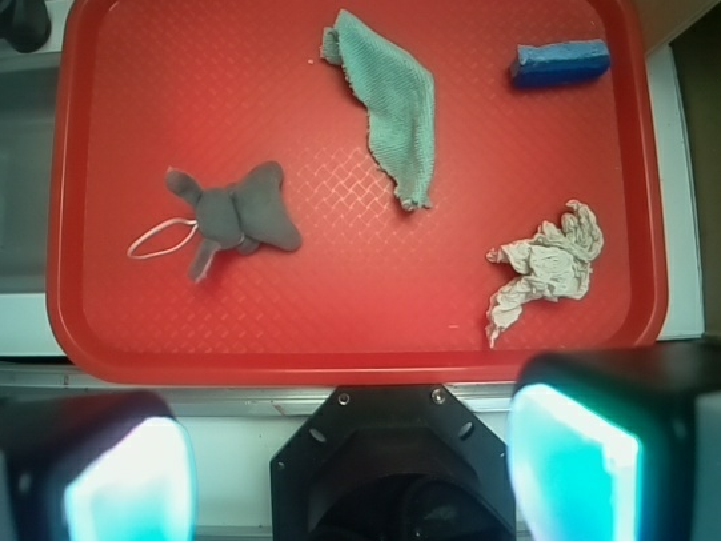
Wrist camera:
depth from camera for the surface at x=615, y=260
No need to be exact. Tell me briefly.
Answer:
Close to 301 millimeters.
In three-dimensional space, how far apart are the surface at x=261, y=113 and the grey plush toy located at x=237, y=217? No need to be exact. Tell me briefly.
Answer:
Around 82 millimeters.
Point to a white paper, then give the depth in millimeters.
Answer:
x=551, y=263, 268 millimeters
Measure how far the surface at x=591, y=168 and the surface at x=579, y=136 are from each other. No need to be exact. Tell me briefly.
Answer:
Straight line: 24 millimeters.
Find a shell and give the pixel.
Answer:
This image doesn't seem to have a shell in it.
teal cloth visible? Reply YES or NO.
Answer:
YES
